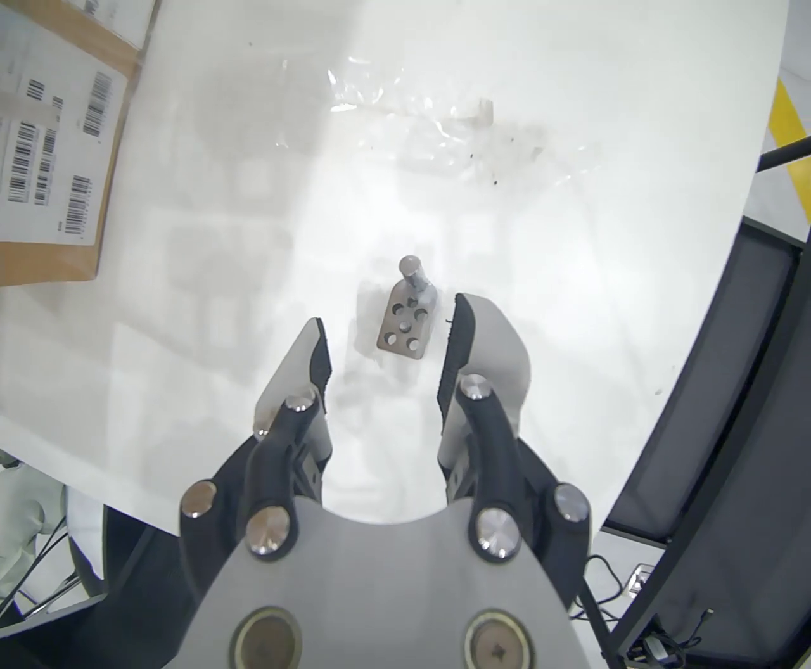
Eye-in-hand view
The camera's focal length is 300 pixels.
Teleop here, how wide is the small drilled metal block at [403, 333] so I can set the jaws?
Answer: 24 mm
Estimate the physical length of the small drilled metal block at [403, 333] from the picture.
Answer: 42 mm
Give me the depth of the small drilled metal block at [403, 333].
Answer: 150 mm
